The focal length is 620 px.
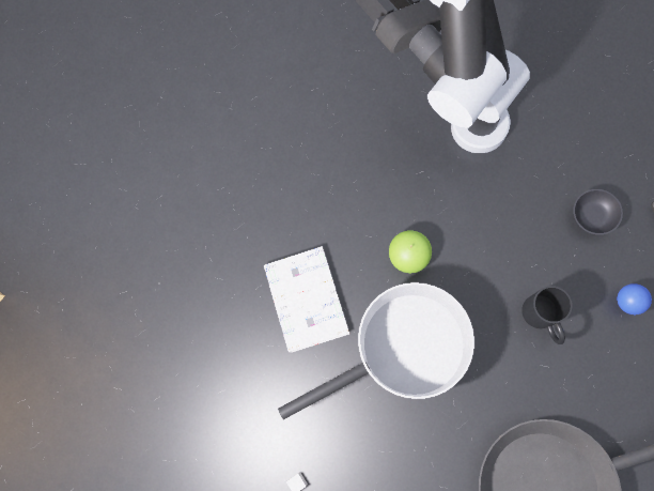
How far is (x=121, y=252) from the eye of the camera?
4.254ft

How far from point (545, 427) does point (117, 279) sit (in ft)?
2.883

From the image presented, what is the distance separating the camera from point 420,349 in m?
1.190

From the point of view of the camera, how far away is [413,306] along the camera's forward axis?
1209 mm

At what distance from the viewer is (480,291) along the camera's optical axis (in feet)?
3.961

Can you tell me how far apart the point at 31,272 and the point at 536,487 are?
108.1cm

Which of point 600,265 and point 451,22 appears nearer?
point 451,22

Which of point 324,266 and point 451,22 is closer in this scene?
point 451,22

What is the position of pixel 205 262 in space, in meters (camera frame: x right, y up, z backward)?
(-0.248, -0.035, -1.274)

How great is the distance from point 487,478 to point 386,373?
256mm

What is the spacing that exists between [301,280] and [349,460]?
34.9 centimetres

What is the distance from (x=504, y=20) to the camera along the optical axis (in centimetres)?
133.0

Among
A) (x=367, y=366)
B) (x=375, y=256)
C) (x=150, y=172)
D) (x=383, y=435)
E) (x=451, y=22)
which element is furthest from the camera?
(x=150, y=172)

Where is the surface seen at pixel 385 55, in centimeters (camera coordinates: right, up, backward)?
(12.5, 40.8, -133.9)

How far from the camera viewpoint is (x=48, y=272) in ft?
4.274

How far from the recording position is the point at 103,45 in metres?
1.413

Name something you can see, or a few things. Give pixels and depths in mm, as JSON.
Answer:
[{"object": "mug", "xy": [549, 309], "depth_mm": 1183}, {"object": "book", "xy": [306, 300], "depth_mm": 1210}, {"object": "bowl", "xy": [597, 212], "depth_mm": 1216}, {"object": "pot", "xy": [406, 346], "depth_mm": 1194}]

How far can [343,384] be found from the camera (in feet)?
3.525
